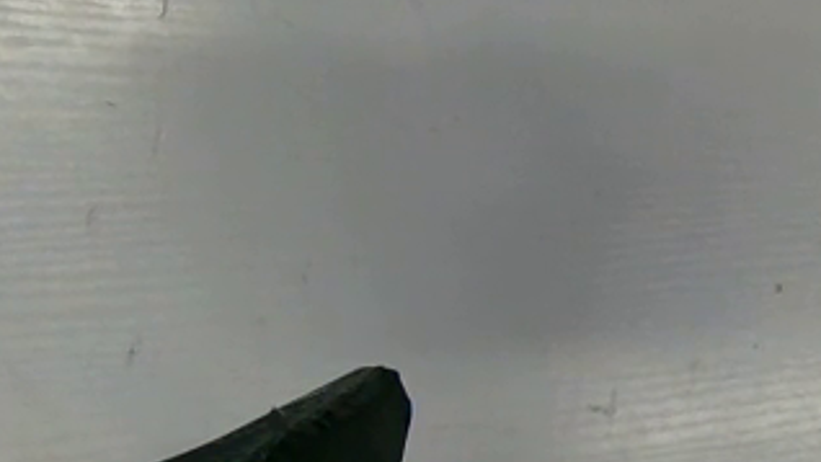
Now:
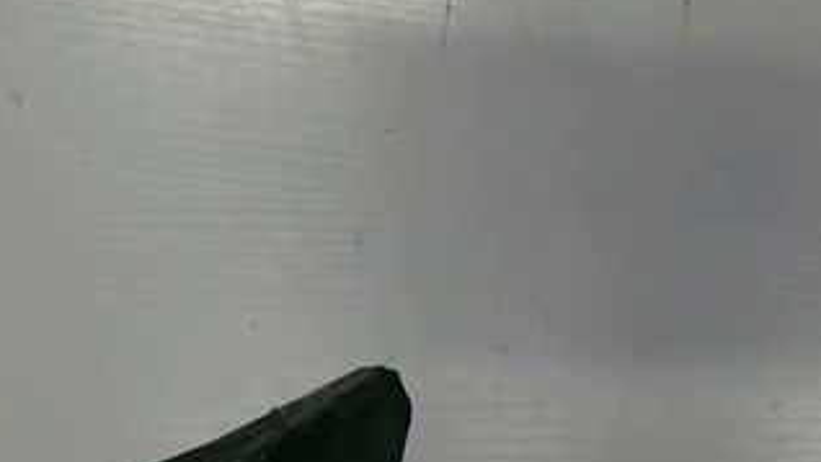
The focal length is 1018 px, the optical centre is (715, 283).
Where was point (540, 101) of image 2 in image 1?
[273, 67]
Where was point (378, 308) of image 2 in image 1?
[119, 289]
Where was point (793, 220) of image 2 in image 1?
[541, 171]
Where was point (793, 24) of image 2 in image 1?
out of view
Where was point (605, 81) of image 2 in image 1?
[338, 44]
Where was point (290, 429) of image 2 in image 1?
on the gripper
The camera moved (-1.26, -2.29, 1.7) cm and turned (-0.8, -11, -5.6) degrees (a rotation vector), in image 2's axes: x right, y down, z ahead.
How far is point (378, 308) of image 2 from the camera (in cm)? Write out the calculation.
Same point in image 1: (119, 289)
Lens distortion: small
Without the rotation = (119, 289) rotated by (0.8, 11, 5.6) degrees = (360, 231)
Parallax in y = 231 - 308 = -77 px
Pixels from centre = 231 - 283 = -52 px
Depth = (focal length * move down - pixels from centre * move ahead) / parallax = (1018 * (-2.29) - (-52) * 1.7) / (-77) = (-2331.22 - (-88.4)) / (-77) = -2242.82 / (-77) = 29.1 cm
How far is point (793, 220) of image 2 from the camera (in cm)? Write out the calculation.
Same point in image 1: (541, 171)
Lens distortion: small
Without the rotation = (541, 171) rotated by (0.8, 11, 5.6) degrees = (750, 151)
Parallax in y = 151 - 220 = -69 px
Pixels from centre = 151 - 283 = -132 px
Depth = (focal length * move down - pixels from centre * move ahead) / parallax = (1018 * (-2.29) - (-132) * 1.7) / (-69) = (-2331.22 - (-224.4)) / (-69) = -2106.82 / (-69) = 30.5 cm
